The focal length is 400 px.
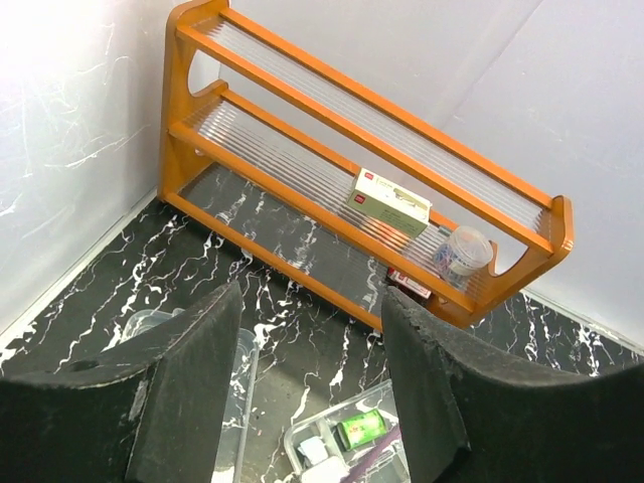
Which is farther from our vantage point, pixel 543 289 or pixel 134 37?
pixel 543 289

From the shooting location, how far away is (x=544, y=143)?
643mm

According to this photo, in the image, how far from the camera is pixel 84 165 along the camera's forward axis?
0.470 m

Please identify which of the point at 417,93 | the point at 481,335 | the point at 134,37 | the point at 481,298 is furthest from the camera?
the point at 481,335

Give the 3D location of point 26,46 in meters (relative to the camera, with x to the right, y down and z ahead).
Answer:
(-0.240, -0.164, 0.325)

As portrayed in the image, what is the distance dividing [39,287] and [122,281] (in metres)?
0.095

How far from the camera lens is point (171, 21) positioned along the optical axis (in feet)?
1.367

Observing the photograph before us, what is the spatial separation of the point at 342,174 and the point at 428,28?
252 mm

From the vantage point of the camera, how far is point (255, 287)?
1.988 feet

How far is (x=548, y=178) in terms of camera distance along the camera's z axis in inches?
26.73

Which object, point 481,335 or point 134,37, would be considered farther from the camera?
point 481,335

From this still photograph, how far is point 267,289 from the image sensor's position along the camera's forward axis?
612 millimetres

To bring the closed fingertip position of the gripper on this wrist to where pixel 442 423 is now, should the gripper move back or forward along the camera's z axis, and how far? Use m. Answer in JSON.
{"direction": "back", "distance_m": 0.070}

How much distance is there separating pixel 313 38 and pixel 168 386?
0.678 meters

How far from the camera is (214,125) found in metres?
0.578

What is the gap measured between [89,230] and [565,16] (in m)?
0.716

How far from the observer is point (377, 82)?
66.3cm

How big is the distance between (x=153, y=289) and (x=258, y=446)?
0.251 metres

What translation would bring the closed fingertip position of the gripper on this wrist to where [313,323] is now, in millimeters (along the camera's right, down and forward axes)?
(0, 102, 453)

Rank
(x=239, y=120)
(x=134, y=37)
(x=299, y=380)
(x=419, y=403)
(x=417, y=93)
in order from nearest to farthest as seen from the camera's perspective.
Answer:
1. (x=419, y=403)
2. (x=134, y=37)
3. (x=299, y=380)
4. (x=239, y=120)
5. (x=417, y=93)

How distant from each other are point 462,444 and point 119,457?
58 mm

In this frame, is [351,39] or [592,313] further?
[592,313]

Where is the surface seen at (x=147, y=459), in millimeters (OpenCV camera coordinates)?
(-30, 39, 70)

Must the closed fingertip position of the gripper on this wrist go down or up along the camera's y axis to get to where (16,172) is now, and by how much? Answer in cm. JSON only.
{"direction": "up", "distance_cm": 8.8}

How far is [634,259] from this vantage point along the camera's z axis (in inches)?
28.60

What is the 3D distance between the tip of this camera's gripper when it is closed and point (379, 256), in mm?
375

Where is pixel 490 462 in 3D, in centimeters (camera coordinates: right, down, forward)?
(2.8, 3.5, 6.3)
